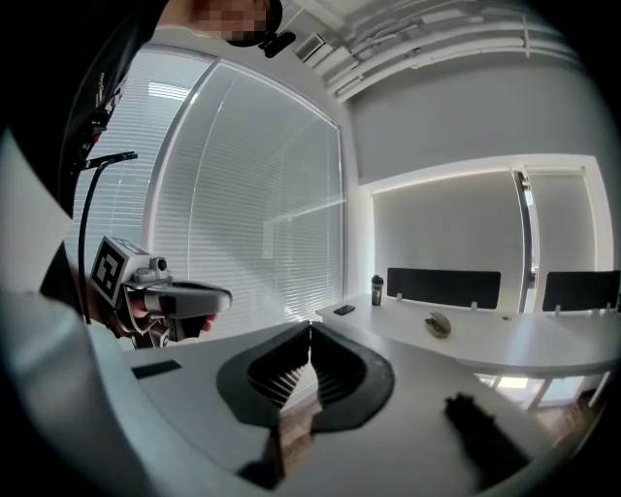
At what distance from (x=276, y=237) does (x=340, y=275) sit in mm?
610

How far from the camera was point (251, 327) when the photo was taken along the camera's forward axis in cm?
67.1

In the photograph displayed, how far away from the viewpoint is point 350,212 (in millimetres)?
1213

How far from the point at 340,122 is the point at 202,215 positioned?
5.067ft

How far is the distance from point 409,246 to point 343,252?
59.3 cm

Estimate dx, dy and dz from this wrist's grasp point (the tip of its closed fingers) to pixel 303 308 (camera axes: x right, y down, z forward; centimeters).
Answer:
(-5.0, 33.2, 78.0)

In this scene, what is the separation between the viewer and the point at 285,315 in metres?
0.804

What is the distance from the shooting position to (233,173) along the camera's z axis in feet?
2.062

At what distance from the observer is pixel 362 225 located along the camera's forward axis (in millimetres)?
1309

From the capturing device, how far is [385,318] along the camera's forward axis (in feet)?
2.397

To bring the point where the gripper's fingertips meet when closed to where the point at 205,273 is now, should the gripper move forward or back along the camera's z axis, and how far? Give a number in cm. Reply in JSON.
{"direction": "forward", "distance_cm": 44.1}

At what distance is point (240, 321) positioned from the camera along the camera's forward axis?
634 mm

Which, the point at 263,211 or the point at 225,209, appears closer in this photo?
the point at 225,209

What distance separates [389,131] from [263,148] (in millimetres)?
1244

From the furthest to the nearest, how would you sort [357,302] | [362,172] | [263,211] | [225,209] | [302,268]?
[362,172] > [357,302] > [302,268] > [263,211] > [225,209]

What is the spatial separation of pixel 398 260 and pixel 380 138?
1.218m

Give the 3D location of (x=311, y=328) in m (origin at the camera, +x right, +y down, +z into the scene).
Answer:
(0.000, 0.059, 0.099)

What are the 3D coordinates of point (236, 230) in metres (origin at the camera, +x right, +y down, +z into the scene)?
(-0.361, -0.082, 0.645)

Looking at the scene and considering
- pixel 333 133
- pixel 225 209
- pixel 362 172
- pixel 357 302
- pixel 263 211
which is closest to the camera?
pixel 225 209

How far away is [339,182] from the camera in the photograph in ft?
3.845

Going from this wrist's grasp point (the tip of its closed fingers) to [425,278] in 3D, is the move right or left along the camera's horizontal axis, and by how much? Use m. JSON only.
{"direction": "right", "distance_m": 0.812}

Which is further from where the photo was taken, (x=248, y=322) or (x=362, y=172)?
(x=362, y=172)

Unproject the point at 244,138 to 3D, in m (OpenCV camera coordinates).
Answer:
(-0.376, -0.605, 0.651)

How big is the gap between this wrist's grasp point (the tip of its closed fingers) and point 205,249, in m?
0.640

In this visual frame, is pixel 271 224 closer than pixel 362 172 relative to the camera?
Yes

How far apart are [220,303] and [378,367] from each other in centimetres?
17.2

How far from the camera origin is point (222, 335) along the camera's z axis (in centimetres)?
57.2
